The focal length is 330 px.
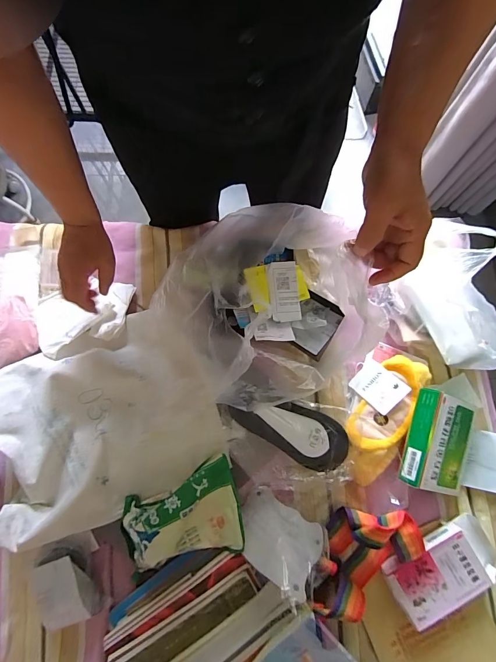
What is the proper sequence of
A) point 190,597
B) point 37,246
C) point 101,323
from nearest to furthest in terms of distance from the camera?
1. point 190,597
2. point 101,323
3. point 37,246

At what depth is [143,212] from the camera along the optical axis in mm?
1309

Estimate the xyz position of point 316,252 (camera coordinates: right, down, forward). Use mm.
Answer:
(116, -133, 560)

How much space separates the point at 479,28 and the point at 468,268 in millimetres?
312

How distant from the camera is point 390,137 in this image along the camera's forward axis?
11.76 inches

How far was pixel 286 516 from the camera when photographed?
0.48 metres

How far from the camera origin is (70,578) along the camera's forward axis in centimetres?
47.0

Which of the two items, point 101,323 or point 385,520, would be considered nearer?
point 385,520

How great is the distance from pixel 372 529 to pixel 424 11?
577 mm

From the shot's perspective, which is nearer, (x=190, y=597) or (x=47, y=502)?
(x=190, y=597)

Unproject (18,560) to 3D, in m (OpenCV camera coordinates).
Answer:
(-0.355, 0.356, 0.511)

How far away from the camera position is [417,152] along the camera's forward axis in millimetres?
296

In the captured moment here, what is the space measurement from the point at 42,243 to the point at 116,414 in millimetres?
370

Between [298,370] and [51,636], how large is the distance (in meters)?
0.55

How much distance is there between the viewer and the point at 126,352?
1.829ft

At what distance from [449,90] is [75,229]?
440mm

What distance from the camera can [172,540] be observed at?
0.47m

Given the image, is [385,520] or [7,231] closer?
[385,520]

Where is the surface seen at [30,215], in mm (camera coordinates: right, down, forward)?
(-767, -406, 1162)

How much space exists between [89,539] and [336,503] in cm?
39.7

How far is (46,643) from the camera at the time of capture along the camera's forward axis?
19.61 inches

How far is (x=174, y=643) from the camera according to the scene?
41.6cm

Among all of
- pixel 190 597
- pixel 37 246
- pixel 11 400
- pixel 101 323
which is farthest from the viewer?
pixel 37 246
